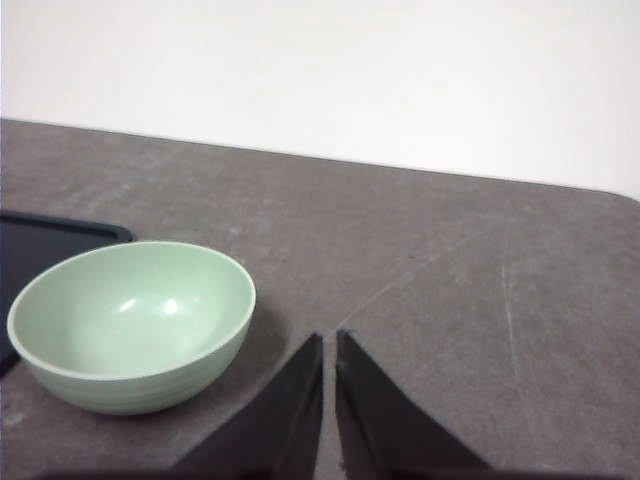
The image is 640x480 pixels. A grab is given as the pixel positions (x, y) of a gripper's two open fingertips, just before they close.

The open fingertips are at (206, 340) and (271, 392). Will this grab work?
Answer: Yes

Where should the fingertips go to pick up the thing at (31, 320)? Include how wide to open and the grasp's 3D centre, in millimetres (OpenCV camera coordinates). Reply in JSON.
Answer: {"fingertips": [[192, 323], [265, 288]], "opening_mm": 64, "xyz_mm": [-70, 47, 324]}

